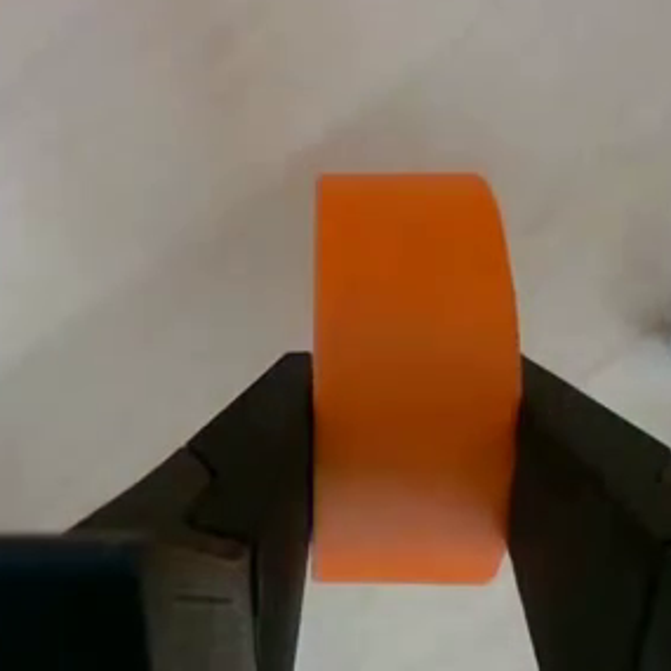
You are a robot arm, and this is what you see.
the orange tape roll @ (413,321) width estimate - 2.4 cm
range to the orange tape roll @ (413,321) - 9.0 cm
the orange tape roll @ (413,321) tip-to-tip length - 5.4 cm
